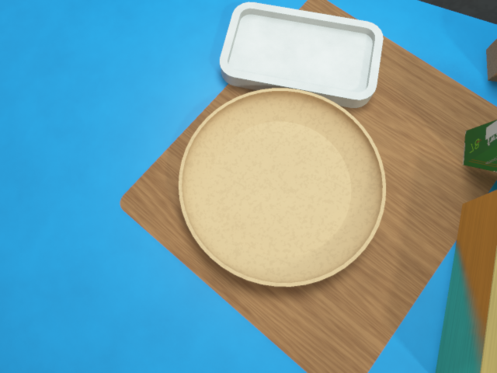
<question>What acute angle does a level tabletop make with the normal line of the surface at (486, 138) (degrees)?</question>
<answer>0</answer>
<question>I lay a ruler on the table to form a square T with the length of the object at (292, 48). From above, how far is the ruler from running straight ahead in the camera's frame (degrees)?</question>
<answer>13</answer>
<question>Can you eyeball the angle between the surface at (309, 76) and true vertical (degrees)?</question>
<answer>90</answer>
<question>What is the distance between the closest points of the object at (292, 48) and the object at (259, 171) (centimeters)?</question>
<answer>0.7</answer>
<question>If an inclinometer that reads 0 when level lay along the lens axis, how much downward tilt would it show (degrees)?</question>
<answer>74</answer>
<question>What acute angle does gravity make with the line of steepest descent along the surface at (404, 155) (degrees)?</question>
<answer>90</answer>
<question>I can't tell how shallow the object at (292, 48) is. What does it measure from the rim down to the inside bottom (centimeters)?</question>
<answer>1.0</answer>
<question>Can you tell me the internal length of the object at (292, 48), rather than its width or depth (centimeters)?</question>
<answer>15.8</answer>
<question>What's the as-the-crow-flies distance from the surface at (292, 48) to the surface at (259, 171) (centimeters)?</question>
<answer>15.3</answer>
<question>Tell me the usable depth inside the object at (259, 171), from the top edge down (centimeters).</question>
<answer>2.3</answer>
